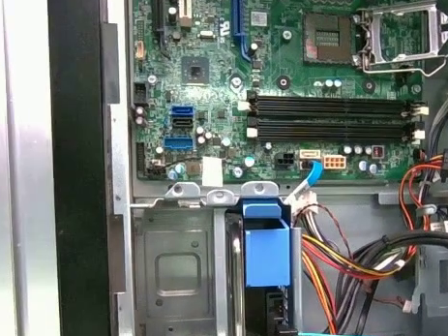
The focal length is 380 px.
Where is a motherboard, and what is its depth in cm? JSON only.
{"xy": [250, 80], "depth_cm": 31.3}
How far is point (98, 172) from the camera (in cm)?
14.7
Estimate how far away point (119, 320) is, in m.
0.157
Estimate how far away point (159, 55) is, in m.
0.300
